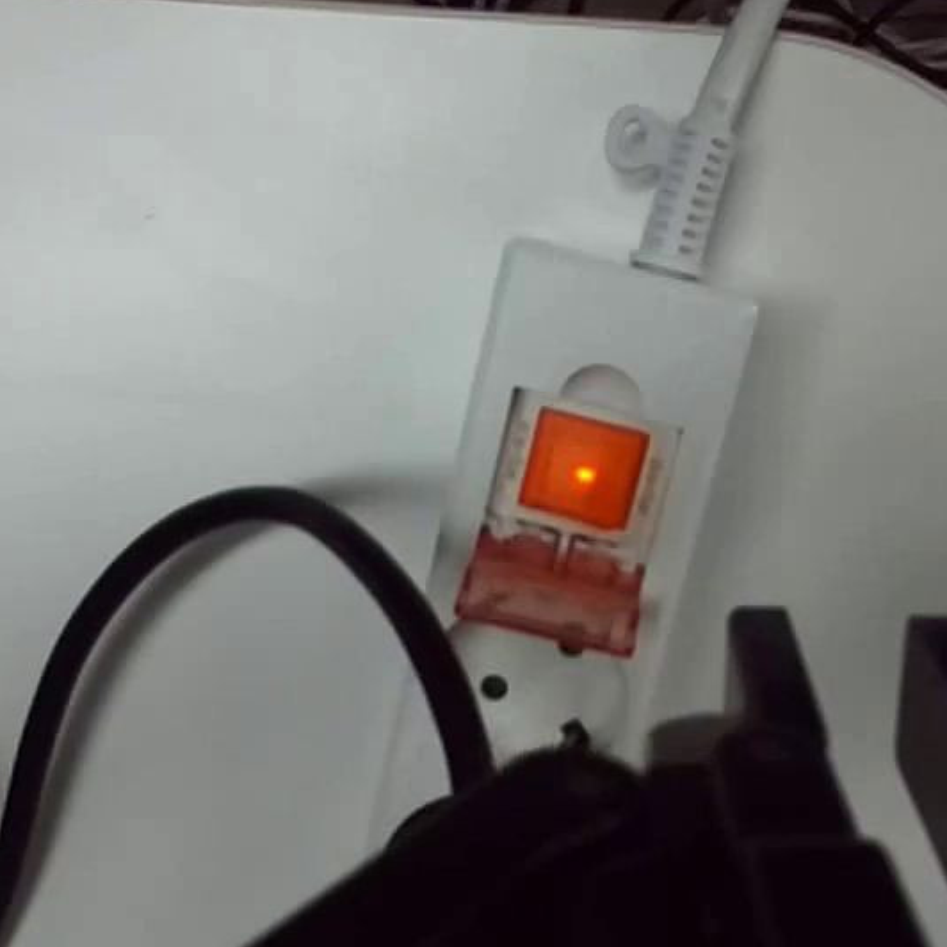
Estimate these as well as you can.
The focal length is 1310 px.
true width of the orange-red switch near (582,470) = 2.3 centimetres
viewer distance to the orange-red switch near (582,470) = 26.0 centimetres
